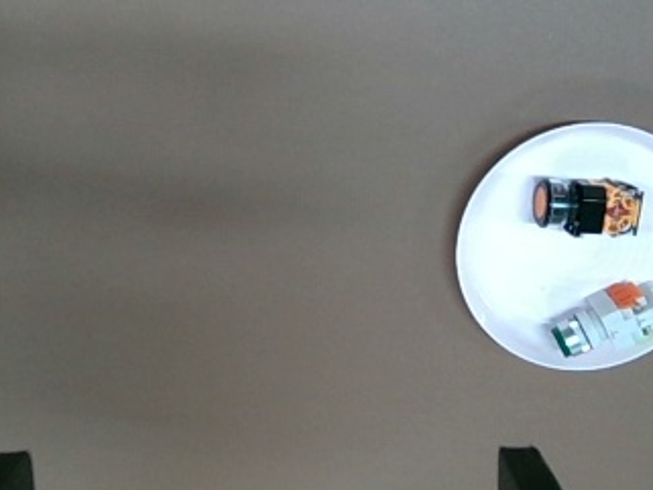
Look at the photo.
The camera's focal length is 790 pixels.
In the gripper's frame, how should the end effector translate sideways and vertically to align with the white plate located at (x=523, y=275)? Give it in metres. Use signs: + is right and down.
[0.164, 0.058]
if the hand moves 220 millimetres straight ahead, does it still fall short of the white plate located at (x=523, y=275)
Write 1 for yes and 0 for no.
1
